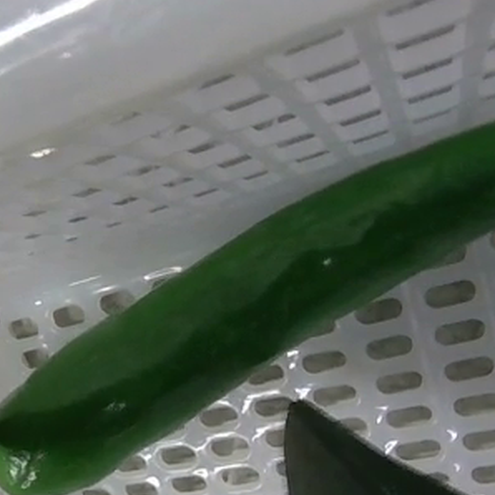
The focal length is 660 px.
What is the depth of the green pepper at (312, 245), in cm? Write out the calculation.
True span ≈ 2.4 cm
Endpoints: (290, 204), (349, 310)
Apparent span = √((349 - 290)² + (310 - 204)²) = 121 px
Depth = focal length · true span / apparent span = 660 · 2.4 / 121 = 13.1 cm
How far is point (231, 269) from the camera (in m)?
0.130
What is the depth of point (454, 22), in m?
0.063
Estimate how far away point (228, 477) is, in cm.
18.4
